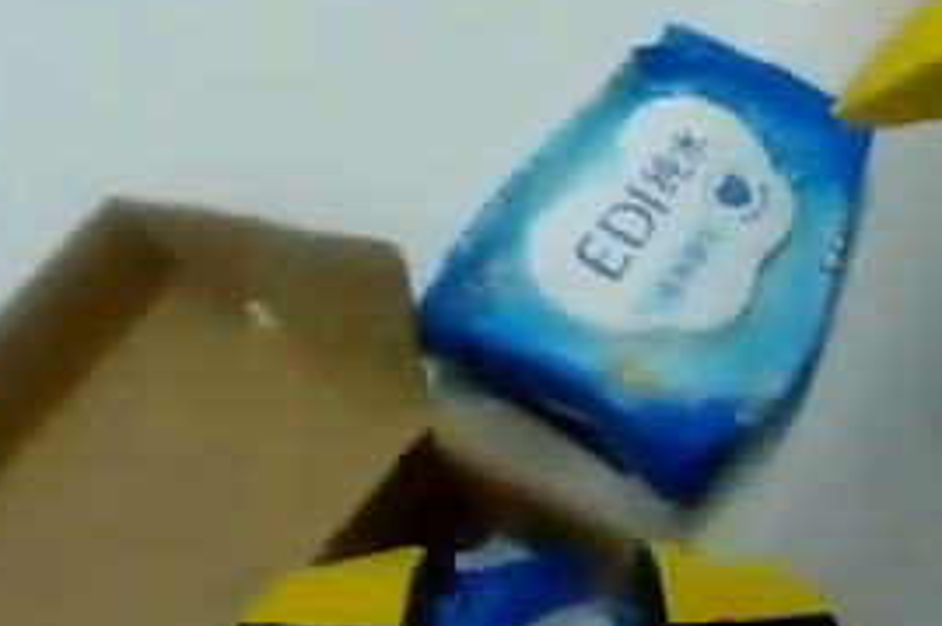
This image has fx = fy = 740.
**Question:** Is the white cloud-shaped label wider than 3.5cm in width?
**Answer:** Yes.

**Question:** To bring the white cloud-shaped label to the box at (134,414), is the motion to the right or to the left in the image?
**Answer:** left

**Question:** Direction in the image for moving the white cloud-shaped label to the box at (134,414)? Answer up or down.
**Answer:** down

